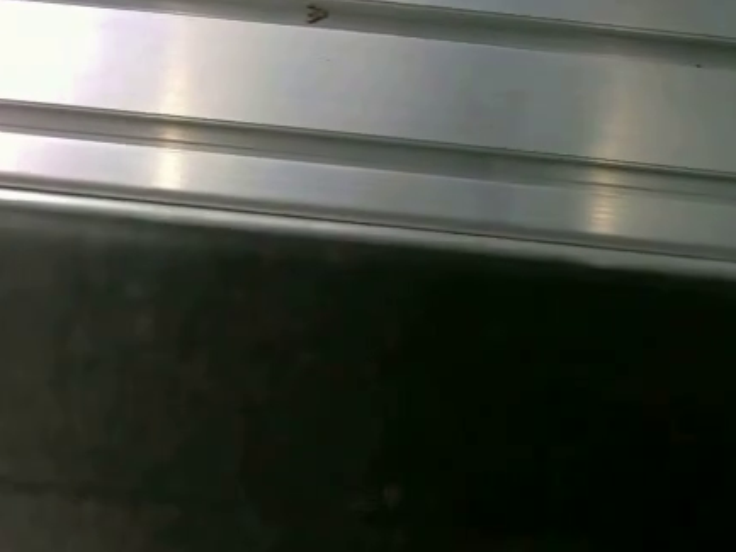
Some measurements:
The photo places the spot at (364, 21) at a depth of 194 mm.
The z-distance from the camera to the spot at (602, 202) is 190 mm.
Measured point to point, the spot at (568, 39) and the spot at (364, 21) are 60 mm apart.
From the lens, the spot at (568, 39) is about 195 mm away.
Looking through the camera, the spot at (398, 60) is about 192 mm away.
